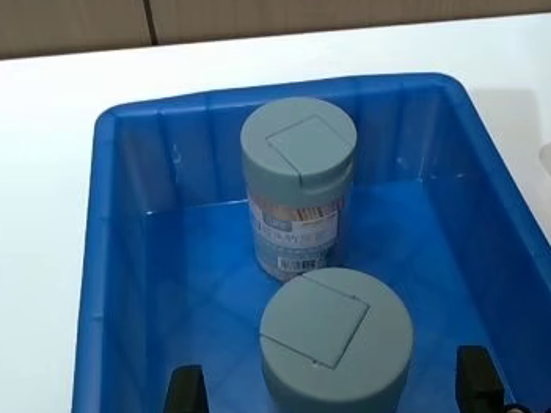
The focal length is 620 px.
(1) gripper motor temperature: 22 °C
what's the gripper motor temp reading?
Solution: The gripper motor is at 22 °C.
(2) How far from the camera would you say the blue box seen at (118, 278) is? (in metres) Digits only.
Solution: 0.24
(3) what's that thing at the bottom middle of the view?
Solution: It's a container with a round grey-green lid.
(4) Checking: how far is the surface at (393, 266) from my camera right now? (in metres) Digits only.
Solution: 0.31
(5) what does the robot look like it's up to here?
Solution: It looks like the gripper is picking up or placing a lidded container in a blue bin.
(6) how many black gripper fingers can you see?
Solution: Two fingers
